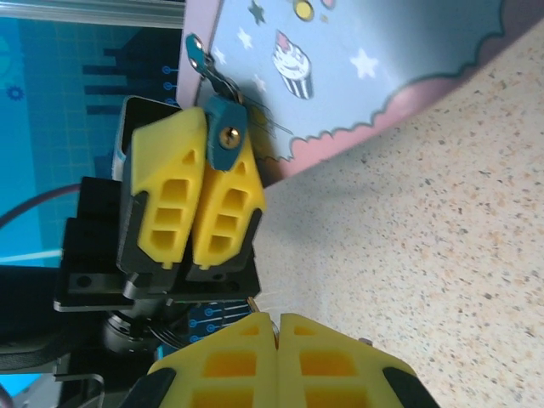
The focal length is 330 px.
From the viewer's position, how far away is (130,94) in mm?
722

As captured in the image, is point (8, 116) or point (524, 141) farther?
point (8, 116)

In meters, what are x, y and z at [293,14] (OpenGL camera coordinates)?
(0.006, 0.054, -0.092)

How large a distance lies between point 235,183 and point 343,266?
0.22 meters

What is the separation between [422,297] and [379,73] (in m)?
0.19

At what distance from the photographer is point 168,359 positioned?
67mm

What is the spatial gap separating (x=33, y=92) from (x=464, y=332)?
82.1 cm

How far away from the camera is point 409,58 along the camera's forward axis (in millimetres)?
79

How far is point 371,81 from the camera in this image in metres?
0.09

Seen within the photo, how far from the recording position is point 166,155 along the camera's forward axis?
124 millimetres

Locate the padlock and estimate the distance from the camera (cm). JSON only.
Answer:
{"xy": [225, 138], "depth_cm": 12.2}

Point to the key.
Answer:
(254, 302)

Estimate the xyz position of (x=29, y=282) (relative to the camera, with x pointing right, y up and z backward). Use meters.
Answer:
(-0.147, -0.045, -0.199)

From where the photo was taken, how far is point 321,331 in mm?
78

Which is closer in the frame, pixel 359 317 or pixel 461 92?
pixel 461 92

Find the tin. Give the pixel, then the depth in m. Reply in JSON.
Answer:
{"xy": [358, 68], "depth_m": 0.087}

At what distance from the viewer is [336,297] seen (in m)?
0.35

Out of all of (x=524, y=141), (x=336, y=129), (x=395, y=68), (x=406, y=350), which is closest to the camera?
(x=395, y=68)

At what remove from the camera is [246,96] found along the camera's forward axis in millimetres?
131

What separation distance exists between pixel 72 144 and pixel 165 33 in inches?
12.56
